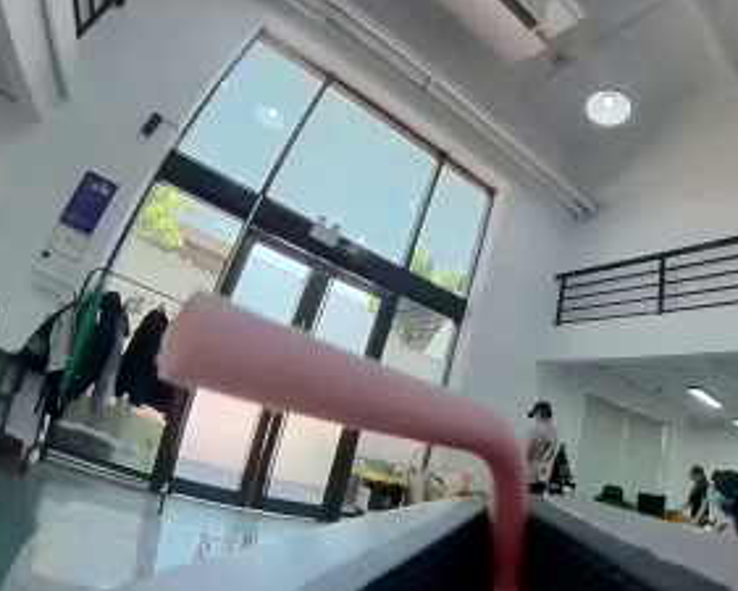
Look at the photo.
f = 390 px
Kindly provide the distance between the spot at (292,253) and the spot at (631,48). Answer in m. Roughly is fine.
Estimated: 4.67 m.
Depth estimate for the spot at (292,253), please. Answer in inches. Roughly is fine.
The spot at (292,253) sits about 157 in away.
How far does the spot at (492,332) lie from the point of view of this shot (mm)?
Somewhere near 4504 mm.
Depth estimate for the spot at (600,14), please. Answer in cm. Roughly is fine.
Around 360 cm.
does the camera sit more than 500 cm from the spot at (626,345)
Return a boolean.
False
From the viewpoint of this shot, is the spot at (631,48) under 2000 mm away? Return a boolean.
False
